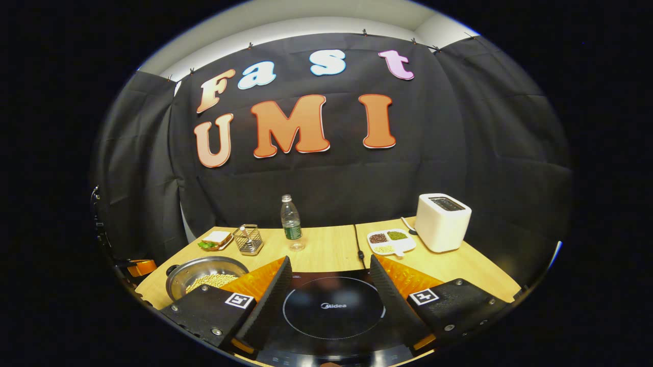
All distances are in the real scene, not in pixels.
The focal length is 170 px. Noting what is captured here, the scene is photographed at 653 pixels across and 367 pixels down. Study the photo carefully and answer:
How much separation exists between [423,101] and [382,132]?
36.8 centimetres

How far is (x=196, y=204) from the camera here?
83.6 cm

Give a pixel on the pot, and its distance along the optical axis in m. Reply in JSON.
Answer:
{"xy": [202, 271], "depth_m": 0.358}

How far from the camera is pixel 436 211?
425 millimetres

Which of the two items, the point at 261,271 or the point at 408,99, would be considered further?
the point at 408,99

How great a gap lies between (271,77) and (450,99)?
1092mm

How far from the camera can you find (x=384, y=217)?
84.5cm

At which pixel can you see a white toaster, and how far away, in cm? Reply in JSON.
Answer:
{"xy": [443, 221], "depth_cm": 39.0}

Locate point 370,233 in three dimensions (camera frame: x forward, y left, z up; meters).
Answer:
(0.639, -0.176, -0.220)

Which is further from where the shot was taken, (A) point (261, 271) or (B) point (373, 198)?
(B) point (373, 198)

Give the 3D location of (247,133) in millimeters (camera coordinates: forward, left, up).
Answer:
(742, 422, 319)

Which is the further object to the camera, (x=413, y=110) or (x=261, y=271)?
(x=413, y=110)

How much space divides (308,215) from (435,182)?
0.747 meters

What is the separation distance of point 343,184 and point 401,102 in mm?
607

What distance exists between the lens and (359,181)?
0.812 meters

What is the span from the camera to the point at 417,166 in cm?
78.4

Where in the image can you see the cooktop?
(334,306)

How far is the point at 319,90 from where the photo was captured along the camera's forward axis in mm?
713

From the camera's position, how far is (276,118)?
2.403 feet

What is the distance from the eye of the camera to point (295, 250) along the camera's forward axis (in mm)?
589

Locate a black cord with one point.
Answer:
[359,252]
